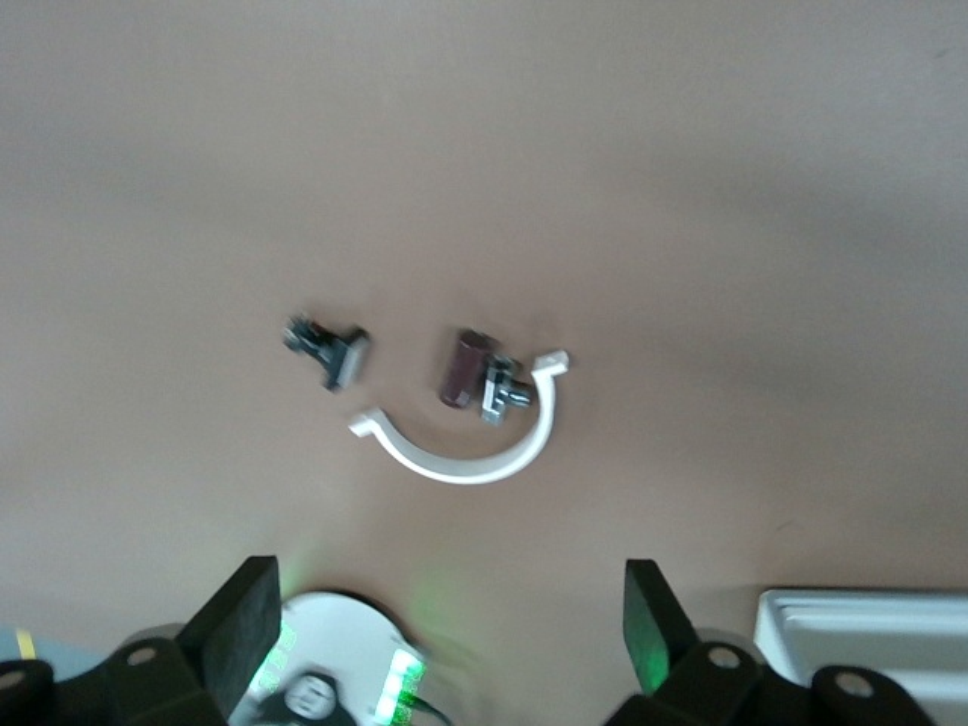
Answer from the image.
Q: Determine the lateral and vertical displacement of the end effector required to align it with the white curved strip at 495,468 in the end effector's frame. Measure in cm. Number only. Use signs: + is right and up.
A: (1.6, -5.7)
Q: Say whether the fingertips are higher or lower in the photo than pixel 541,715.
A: higher
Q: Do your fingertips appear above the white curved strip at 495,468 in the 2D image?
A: no
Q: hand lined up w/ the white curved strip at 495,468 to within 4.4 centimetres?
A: no
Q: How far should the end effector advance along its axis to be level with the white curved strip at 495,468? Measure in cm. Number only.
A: 35.6
